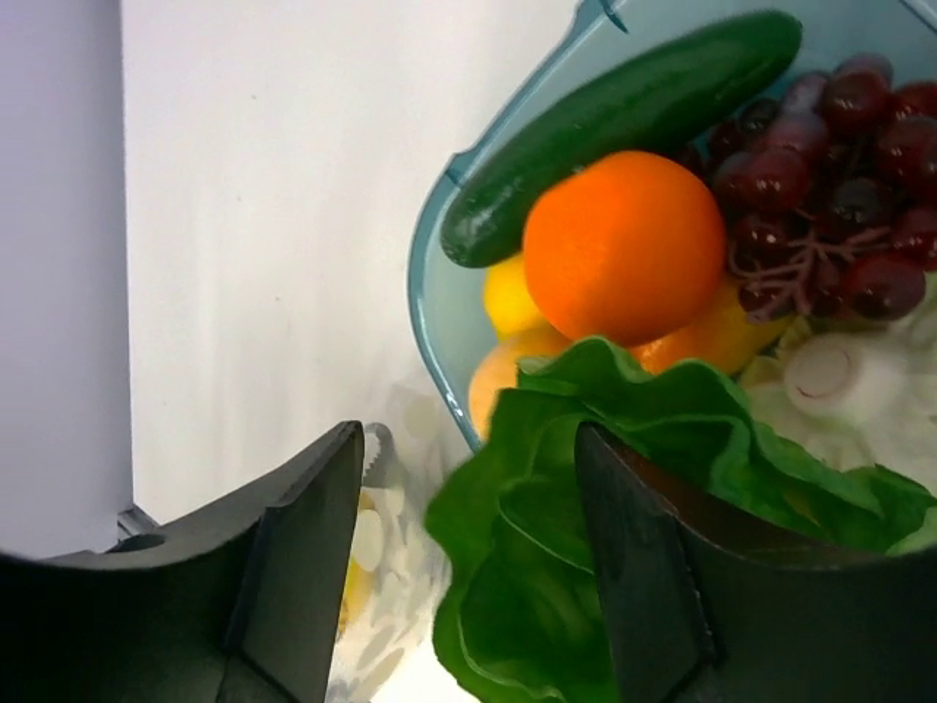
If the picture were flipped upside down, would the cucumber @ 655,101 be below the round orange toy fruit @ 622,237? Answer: yes
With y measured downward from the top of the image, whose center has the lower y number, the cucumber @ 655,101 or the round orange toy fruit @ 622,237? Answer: the cucumber
